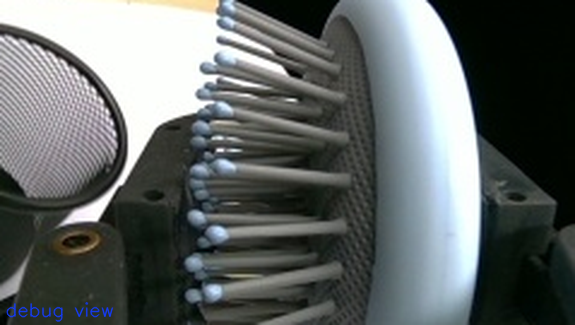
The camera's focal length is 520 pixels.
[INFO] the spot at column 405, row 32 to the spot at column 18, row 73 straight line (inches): 8
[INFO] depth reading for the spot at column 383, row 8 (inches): 4
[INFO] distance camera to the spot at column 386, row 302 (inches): 3
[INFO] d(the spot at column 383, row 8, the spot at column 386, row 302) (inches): 2
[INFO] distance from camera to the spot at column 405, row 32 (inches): 3
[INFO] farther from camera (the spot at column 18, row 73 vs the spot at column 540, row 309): spot at column 18, row 73
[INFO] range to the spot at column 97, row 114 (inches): 9
